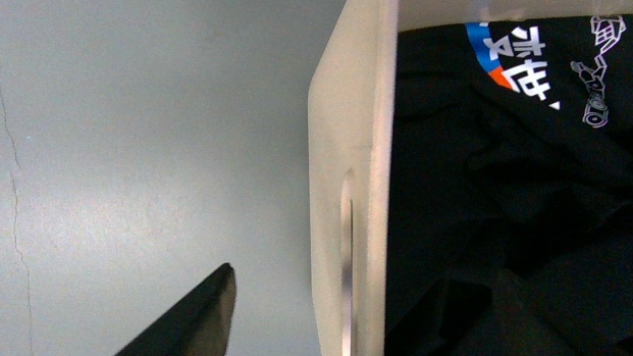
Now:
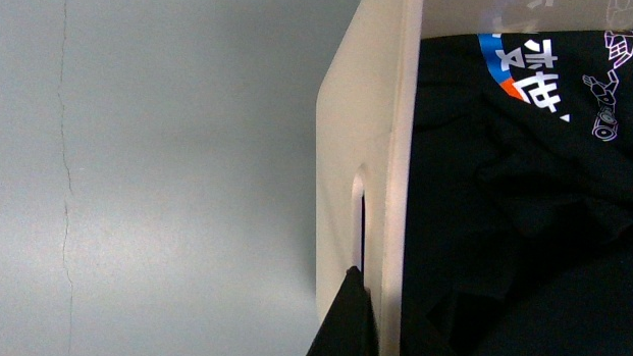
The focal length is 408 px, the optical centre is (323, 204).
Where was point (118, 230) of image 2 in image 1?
[78, 207]
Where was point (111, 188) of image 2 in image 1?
[66, 159]
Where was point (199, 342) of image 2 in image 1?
hidden
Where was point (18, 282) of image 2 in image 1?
out of view
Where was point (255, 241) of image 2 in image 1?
[237, 218]
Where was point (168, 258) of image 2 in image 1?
[138, 239]
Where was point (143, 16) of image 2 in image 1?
out of view
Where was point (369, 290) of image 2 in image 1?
on the gripper
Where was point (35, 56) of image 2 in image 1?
out of view
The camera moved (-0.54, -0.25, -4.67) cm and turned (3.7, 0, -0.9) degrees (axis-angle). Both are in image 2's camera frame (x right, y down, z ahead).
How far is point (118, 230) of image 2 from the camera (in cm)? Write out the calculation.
In image 1: (78, 207)
Lens distortion: small
Corrected for the turn = (78, 207) rotated by (-3.7, 0, 0.9) degrees = (77, 230)
Parallax in x = 77 - 118 = -41 px
Pixels from centre = 77 - 323 = -246 px
Depth = (focal length * move right - pixels from centre * move ahead) / parallax = (408 * (-0.54) - (-246) * (-4.67)) / (-41) = (-220.32 - 1148.82) / (-41) = -1369.14 / (-41) = 33.4 cm
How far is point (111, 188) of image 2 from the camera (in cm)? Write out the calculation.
In image 1: (66, 159)
Lens distortion: small
Corrected for the turn = (66, 159) rotated by (-3.7, 0, 0.9) degrees = (68, 182)
Parallax in x = 68 - 111 = -43 px
Pixels from centre = 68 - 323 = -255 px
Depth = (focal length * move right - pixels from centre * move ahead) / parallax = (408 * (-0.54) - (-255) * (-4.67)) / (-43) = (-220.32 - 1190.85) / (-43) = -1411.17 / (-43) = 32.8 cm
